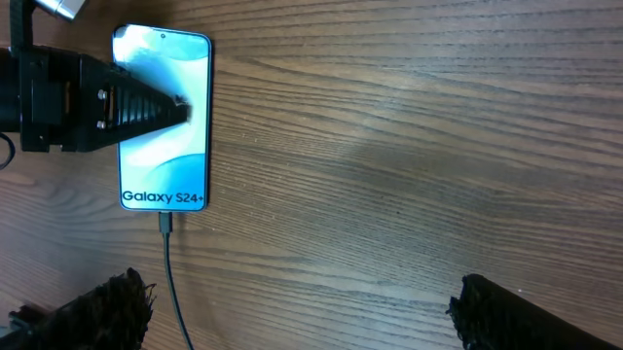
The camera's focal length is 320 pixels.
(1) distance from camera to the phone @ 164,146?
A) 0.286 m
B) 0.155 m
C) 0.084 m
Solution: A)
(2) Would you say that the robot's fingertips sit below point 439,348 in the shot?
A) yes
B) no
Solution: B)
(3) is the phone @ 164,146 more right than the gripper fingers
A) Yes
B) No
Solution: B)
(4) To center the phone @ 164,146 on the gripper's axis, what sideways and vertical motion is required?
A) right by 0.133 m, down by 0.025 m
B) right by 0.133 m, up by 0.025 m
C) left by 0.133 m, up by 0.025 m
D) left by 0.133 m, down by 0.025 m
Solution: D)
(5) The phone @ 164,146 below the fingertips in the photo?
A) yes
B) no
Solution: B)
